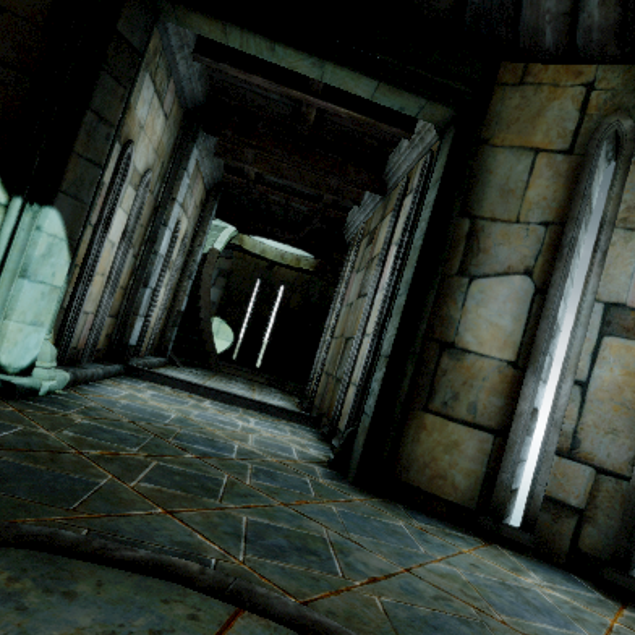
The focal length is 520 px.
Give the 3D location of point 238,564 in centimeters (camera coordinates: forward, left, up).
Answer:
(230, 34, -110)

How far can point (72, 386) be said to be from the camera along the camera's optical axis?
17.9ft

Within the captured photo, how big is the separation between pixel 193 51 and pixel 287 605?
630 centimetres

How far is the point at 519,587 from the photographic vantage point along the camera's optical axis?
3.07 m

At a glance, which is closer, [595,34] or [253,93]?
[595,34]

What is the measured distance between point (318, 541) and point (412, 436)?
5.98ft

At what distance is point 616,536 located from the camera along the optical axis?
361 centimetres

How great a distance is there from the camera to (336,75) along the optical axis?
16.3 feet

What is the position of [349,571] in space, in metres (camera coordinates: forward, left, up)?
(2.58, -0.17, -1.28)

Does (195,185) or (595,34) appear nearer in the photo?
(595,34)

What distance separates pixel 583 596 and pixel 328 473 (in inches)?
89.8

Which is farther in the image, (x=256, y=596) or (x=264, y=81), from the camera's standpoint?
(x=264, y=81)

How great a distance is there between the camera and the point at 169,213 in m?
7.78

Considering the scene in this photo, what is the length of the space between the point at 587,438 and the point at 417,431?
135 centimetres

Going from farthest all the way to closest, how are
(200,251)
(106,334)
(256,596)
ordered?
(200,251) > (106,334) > (256,596)

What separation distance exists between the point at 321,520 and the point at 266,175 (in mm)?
8839

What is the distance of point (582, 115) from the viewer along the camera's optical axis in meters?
4.46

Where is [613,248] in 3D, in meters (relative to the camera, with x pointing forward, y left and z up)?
(4.10, -2.41, 0.55)

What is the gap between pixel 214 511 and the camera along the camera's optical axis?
291 cm

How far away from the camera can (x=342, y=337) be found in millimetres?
8397

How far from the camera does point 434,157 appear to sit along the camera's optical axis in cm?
548

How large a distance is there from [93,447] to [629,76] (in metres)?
5.13

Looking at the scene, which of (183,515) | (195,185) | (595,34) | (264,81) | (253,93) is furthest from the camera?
(195,185)
